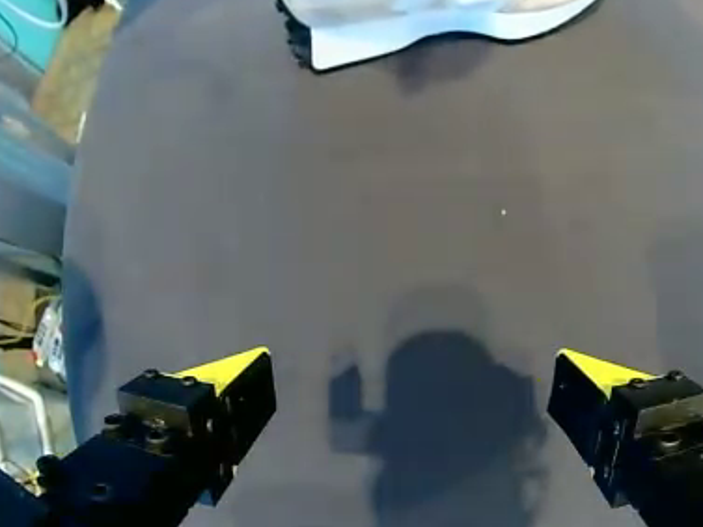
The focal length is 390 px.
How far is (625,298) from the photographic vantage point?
21.0 centimetres

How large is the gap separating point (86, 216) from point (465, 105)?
354 mm

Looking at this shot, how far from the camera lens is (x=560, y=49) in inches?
9.53

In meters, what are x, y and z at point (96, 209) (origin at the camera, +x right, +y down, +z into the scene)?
(-0.247, -0.042, 0.316)

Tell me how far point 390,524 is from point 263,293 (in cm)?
18.1

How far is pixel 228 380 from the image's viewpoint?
3.56 inches

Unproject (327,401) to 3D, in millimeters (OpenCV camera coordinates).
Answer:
(-18, 90, 245)

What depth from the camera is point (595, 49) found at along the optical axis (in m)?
0.235

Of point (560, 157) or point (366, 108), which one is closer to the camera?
point (560, 157)

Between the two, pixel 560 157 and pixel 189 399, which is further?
pixel 560 157

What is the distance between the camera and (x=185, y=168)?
0.297 metres

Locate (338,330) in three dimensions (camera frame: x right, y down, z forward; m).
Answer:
(-0.009, 0.043, 0.250)

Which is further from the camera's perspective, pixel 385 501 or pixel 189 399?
pixel 385 501

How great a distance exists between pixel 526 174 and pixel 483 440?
0.581 feet

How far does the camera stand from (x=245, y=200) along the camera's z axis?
0.915ft

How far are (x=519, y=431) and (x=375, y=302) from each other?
0.124 m

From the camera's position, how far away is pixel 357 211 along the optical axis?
0.848 ft

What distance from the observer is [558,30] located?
24.4 centimetres

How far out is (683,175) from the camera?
0.207m

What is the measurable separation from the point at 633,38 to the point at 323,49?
265mm

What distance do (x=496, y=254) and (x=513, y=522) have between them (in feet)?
0.611
